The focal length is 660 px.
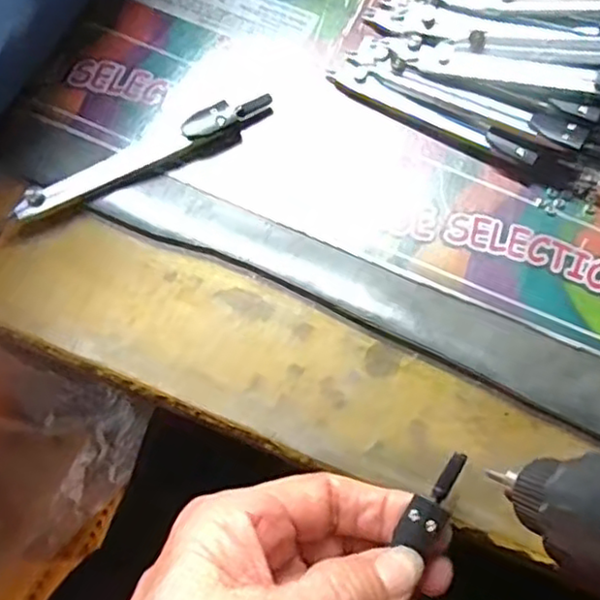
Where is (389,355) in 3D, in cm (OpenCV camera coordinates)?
(3.4, 2.1, 25.1)

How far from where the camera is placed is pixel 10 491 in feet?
1.935

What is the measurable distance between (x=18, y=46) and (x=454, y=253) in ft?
0.646

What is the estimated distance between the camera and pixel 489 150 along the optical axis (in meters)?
0.276

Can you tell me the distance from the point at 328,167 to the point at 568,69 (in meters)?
0.106

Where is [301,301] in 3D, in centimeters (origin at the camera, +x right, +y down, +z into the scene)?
(0.1, 0.1, 25.7)

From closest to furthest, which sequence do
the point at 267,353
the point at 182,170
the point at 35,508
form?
1. the point at 267,353
2. the point at 182,170
3. the point at 35,508

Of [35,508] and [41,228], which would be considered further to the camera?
[35,508]

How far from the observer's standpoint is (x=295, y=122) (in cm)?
29.2

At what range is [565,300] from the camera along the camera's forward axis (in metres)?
0.255

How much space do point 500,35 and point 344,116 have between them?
0.242 feet

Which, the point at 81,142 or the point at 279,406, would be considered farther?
the point at 81,142

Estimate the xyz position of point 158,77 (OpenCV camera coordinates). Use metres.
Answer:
(-0.062, -0.099, 0.299)

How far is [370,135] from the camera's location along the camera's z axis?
0.287m

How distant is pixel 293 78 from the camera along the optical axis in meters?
0.297

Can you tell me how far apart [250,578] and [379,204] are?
0.153 metres

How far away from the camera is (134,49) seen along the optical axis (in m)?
0.303

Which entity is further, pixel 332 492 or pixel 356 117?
pixel 356 117

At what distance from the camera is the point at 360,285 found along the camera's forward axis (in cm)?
25.7

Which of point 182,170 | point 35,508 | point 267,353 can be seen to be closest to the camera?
point 267,353

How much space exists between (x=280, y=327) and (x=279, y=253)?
1.19 inches

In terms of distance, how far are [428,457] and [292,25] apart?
0.203m

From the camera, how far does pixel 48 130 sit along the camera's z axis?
289 millimetres
